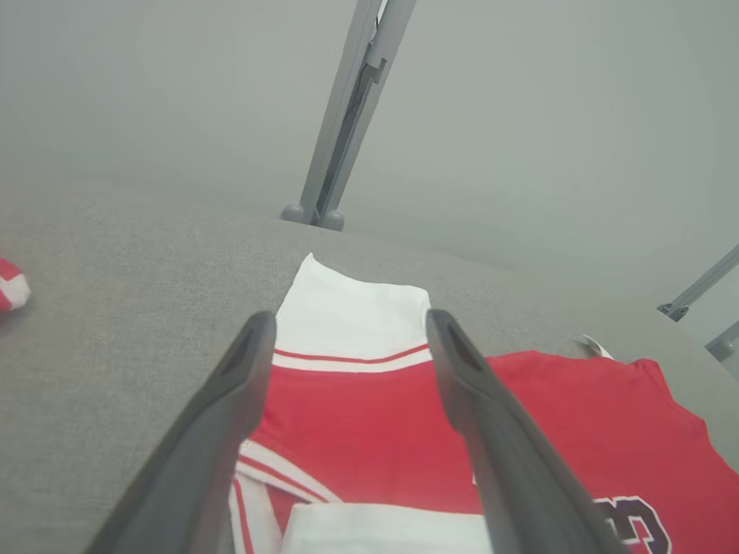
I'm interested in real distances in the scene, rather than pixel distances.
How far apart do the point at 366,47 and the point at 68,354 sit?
53.5 cm

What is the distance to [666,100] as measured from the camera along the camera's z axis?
2.138ft

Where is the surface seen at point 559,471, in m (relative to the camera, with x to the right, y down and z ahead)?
(0.031, 0.032, 0.060)

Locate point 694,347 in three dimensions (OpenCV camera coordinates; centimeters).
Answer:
(46.5, 10.1, 53.3)

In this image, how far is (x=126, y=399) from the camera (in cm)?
19.0

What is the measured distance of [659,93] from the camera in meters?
0.643

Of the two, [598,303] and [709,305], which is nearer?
[598,303]

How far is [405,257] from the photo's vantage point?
422 millimetres

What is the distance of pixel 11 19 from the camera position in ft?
1.450

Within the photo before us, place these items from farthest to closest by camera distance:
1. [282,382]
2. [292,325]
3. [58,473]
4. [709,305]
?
[709,305] → [292,325] → [282,382] → [58,473]

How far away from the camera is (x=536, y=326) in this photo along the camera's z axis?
39.6 centimetres

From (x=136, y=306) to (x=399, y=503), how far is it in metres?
0.200

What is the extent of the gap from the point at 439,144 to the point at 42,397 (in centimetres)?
62.7

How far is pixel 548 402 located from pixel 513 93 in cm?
51.4

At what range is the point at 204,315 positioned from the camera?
252 mm

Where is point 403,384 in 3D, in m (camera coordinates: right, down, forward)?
(0.024, 0.073, 0.256)

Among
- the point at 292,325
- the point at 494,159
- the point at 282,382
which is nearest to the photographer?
the point at 282,382

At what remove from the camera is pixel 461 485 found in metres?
0.220

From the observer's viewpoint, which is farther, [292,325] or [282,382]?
[292,325]

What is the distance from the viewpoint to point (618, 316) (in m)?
0.511

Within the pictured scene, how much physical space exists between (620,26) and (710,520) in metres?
0.647

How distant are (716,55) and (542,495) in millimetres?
868

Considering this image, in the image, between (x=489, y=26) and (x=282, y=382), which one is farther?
(x=489, y=26)
